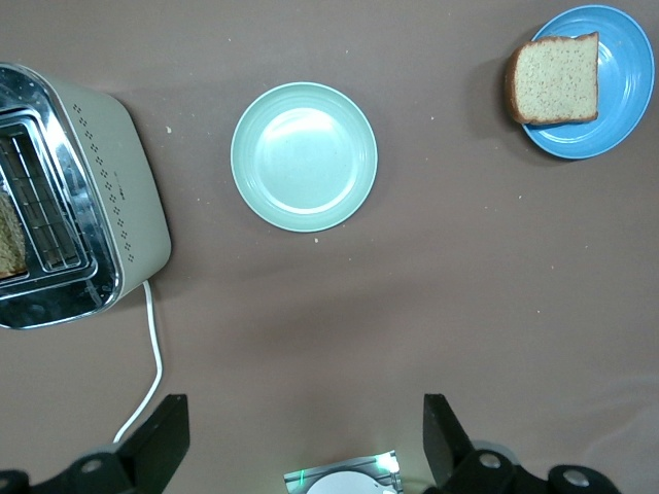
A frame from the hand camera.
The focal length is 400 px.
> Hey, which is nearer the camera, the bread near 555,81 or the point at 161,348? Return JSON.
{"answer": "bread near 555,81"}
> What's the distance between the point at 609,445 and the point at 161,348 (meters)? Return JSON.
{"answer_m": 0.80}
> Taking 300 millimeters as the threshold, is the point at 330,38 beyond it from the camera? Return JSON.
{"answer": true}
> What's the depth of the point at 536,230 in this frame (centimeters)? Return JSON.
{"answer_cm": 61}
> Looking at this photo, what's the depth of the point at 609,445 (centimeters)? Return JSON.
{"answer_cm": 71}
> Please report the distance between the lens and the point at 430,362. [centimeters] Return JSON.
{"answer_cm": 65}
